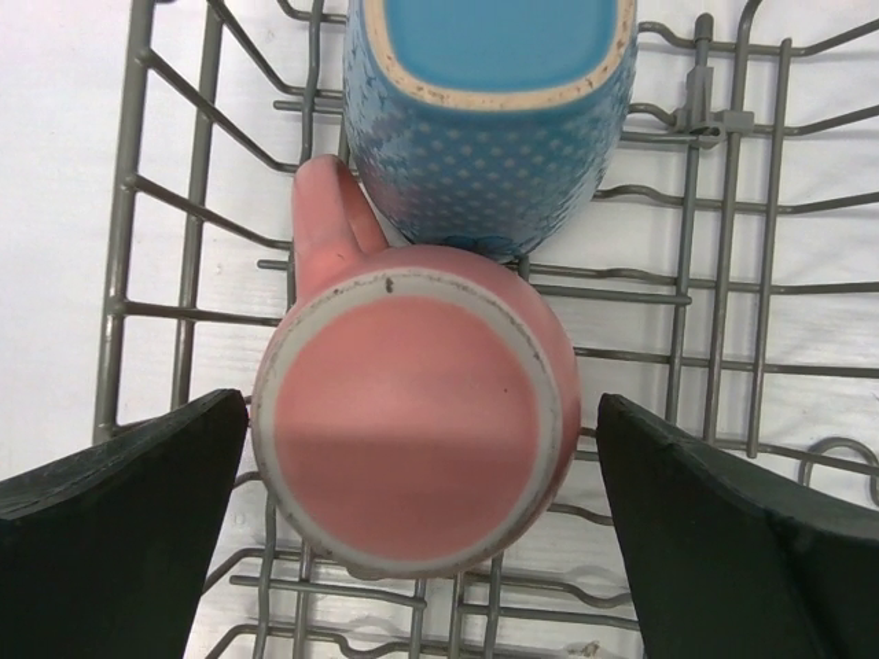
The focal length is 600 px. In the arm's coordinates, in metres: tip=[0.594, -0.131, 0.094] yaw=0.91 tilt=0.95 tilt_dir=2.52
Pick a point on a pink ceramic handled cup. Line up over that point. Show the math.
Pink ceramic handled cup: at (415, 391)
Where the gripper would land: (418, 404)
Gap right in the picture ≈ 0.003 m
Gap up in the picture ≈ 0.004 m
Picture right, in the arm's axes = (cos(yaw), sin(yaw)) = (cos(0.91), sin(0.91)) = (0.614, 0.790)
Picture up, in the arm's axes = (-sin(yaw), cos(yaw)) = (-0.790, 0.614)
Move = gap right × picture right + gap up × picture up = 0.003 × (0.614, 0.790) + 0.004 × (-0.790, 0.614) = (-0.001, 0.005) m
New position = tip + move = (0.594, -0.131) + (-0.001, 0.005) = (0.593, -0.126) m
Length of the move = √((-0.001)² + 0.005²) = 0.005 m
Lined up already (within 0.02 m)? 0.005 < 0.02, so yes
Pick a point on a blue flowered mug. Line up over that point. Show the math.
Blue flowered mug: at (488, 81)
Where the gripper would land: (418, 404)
Gap right in the picture ≈ 0.016 m
Gap up in the picture ≈ 0.059 m
Picture right, in the arm's axes = (cos(yaw), sin(yaw)) = (cos(0.91), sin(0.91)) = (0.614, 0.790)
Picture up, in the arm's axes = (-sin(yaw), cos(yaw)) = (-0.790, 0.614)
Move = gap right × picture right + gap up × picture up = 0.016 × (0.614, 0.790) + 0.059 × (-0.790, 0.614) = (-0.037, 0.049) m
New position = tip + move = (0.594, -0.131) + (-0.037, 0.049) = (0.557, -0.082) m
Length of the move = √((-0.037)² + 0.049²) = 0.061 m
Lined up already (within 0.02 m)? 0.061 ≥ 0.02, so no
